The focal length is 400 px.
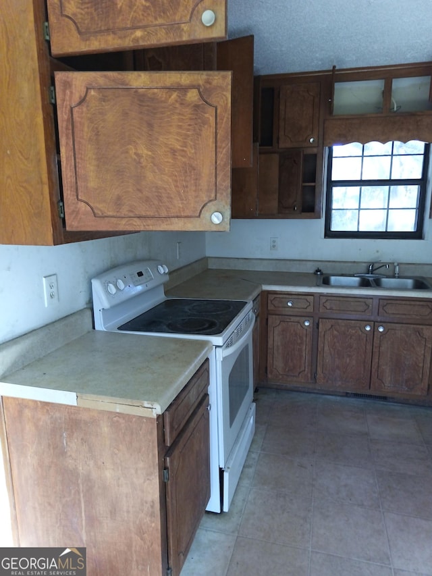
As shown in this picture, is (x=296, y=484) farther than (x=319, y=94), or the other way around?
(x=319, y=94)

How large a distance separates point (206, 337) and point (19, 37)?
1196mm

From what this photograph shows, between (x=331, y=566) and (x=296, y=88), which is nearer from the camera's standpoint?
(x=331, y=566)

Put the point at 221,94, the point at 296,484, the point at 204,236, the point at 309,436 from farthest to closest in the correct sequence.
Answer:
the point at 204,236 > the point at 309,436 > the point at 296,484 > the point at 221,94

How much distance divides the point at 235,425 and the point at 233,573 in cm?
63

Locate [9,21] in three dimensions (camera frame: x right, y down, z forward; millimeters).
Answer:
(-566, -729, 1089)

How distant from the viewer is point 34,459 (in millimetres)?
1320

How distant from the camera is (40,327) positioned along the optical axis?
153cm

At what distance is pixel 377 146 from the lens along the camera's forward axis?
10.3ft

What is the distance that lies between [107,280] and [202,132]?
0.92m

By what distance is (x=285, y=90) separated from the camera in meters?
2.86

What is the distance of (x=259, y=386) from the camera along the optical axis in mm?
3184

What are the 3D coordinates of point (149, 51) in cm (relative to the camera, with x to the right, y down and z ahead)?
(-26, -94, 158)

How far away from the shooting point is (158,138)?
3.83ft

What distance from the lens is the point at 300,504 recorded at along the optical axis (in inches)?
77.4

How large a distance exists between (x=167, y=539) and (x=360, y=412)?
1918 millimetres

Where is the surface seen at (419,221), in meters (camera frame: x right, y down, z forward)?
(1.62, -0.53, 3.17)

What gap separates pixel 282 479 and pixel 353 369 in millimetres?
1082

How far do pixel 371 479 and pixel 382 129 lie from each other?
2238 millimetres

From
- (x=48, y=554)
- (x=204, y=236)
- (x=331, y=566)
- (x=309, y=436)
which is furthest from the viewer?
(x=204, y=236)

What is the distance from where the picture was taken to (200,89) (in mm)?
1123

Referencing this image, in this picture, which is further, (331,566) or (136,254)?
(136,254)

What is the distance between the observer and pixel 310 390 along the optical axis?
306cm
